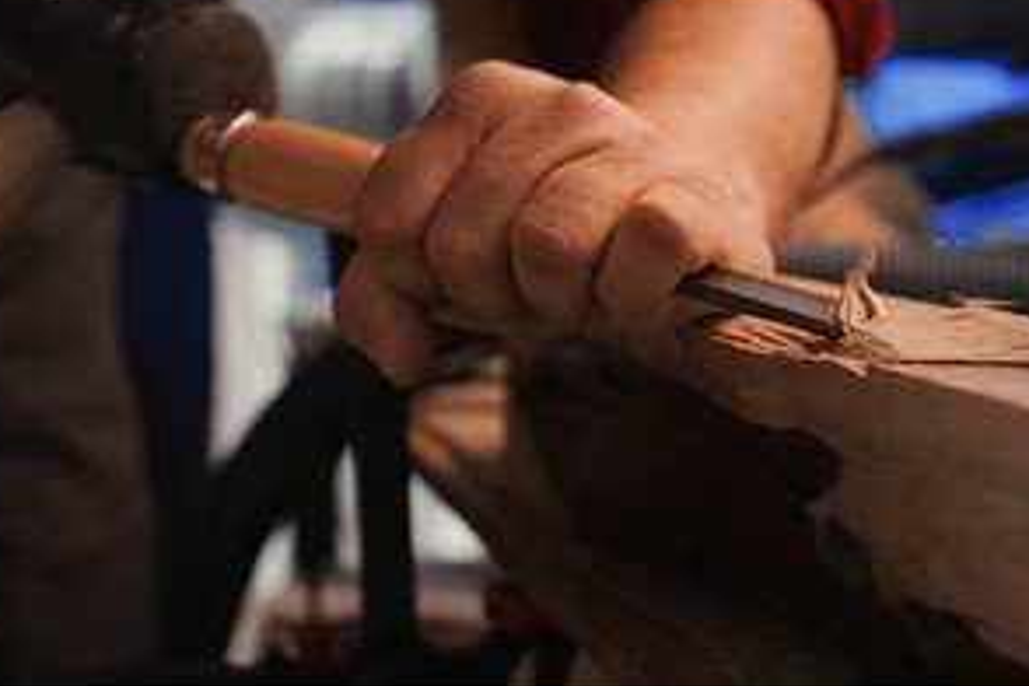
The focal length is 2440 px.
Q1. Between pixel (57, 537) and the chisel at (334, 197), what's closest to the camera? Return JSON.
A1. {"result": "chisel at (334, 197)"}

Q2. Give the depth of the metal chisel blade at (764, 299) relative to the camera. Give it in cm. Return JSON.
A2. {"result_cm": 80.8}

Q3. How far from the camera would you say pixel (792, 75) is in cm? Return JSON.
A3. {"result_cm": 114.8}

